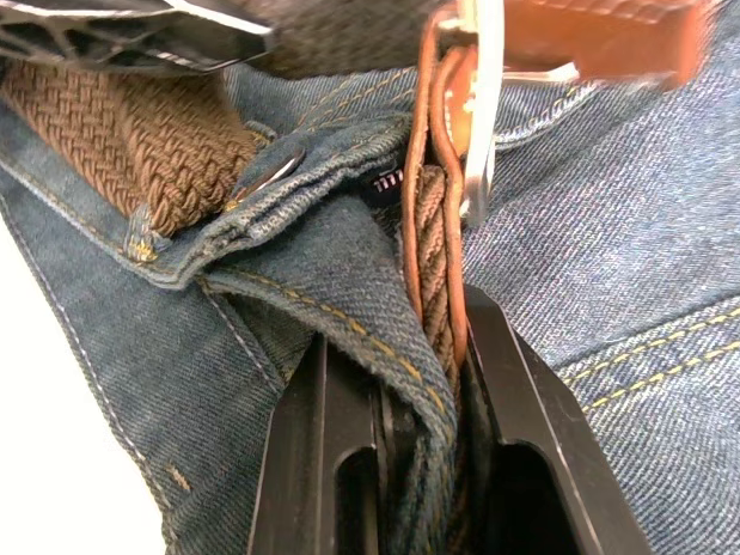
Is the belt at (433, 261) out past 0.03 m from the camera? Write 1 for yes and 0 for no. 1
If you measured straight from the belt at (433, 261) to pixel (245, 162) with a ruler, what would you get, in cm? 6.3 cm
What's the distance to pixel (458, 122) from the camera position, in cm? 6.9 cm
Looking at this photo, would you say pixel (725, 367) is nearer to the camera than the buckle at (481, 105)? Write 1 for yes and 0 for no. 0
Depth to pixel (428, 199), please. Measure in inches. 2.6 in
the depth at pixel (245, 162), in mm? 110 mm
